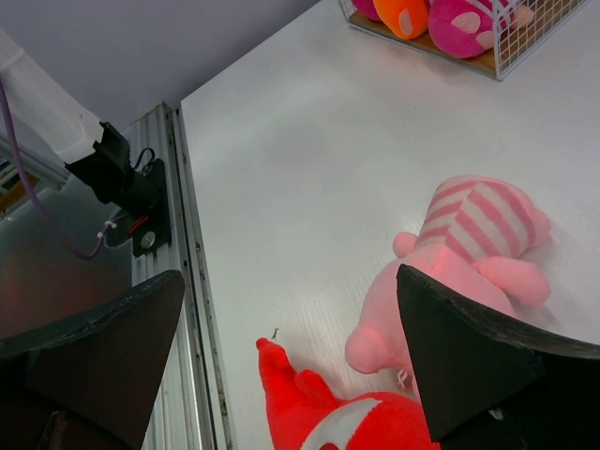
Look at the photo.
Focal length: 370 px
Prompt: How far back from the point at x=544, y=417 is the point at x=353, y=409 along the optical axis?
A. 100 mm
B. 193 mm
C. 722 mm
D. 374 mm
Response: B

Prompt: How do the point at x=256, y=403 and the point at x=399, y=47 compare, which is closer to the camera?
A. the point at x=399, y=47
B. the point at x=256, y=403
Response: B

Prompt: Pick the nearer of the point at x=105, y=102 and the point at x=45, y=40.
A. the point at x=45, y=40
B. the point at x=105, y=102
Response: A

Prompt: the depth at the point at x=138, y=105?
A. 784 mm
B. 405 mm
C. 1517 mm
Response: A

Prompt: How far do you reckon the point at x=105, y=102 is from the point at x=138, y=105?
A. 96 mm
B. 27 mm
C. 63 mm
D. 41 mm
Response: C

